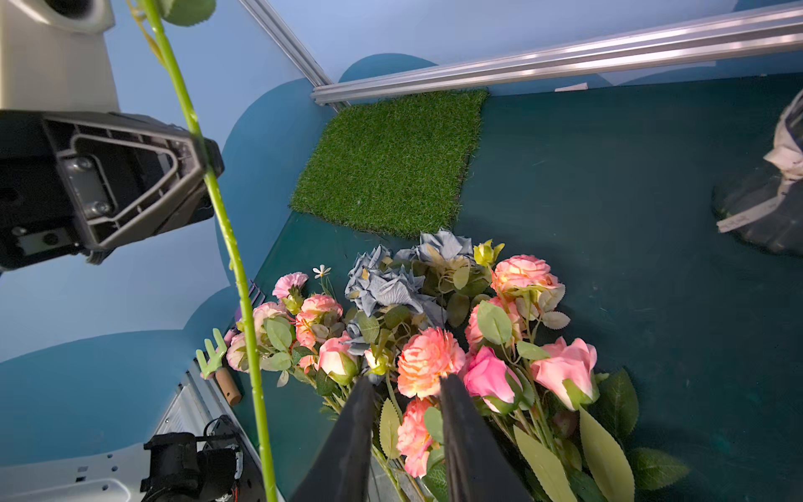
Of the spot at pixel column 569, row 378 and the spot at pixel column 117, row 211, the spot at pixel column 569, row 378 is lower.
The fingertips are 11.5 inches off the table.
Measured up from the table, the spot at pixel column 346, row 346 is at 2.9 inches.
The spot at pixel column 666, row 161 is 0.0 inches above the table.
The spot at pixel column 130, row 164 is 14.4 inches above the table.
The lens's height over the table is 15.3 inches.
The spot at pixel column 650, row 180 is 0.0 inches above the table.
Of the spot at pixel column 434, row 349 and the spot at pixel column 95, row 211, the spot at pixel column 434, row 349 is lower.
